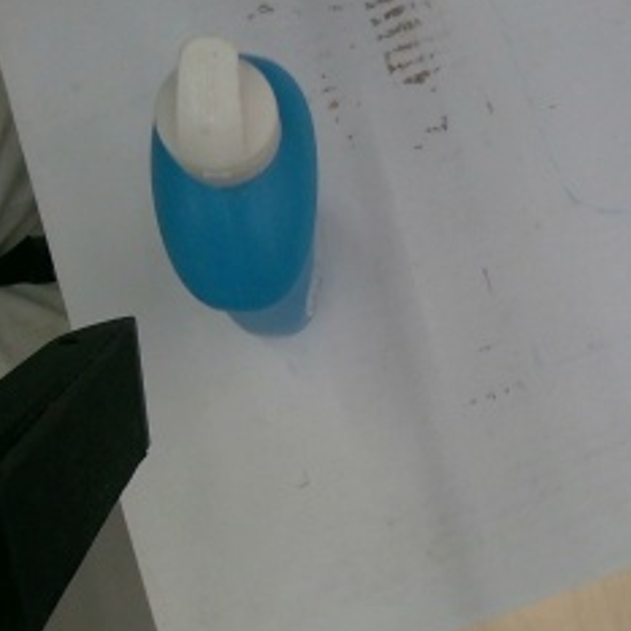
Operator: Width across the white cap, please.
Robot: 3.2 centimetres
